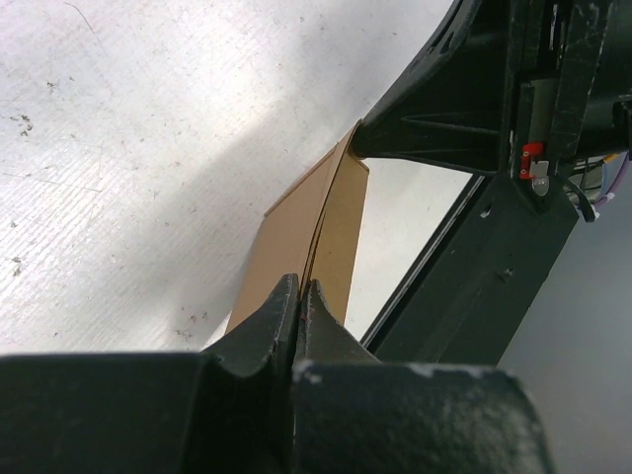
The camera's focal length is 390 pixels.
Question: distance camera the spot at pixel (614, 115)
Answer: 36.2 cm

Question: How far is the spot at pixel (449, 46) from where the picture was taken?
Answer: 15.1 cm

Question: depth of the spot at pixel (98, 18)
Answer: 22.5 cm

Question: With the spot at pixel (131, 336) as zero, what's the depth of the spot at pixel (589, 353)?
Answer: 23.3 cm

Question: Is the spot at pixel (531, 58) nearer than 6.8 cm to the camera or not?
Answer: No

